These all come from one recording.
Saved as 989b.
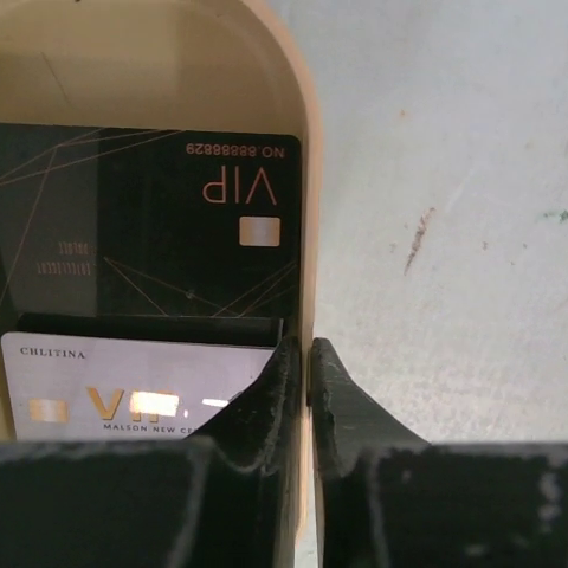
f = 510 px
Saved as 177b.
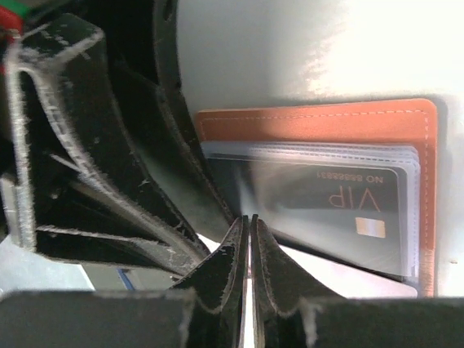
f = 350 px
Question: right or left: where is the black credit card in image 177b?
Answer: right

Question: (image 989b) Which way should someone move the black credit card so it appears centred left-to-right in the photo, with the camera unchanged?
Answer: right

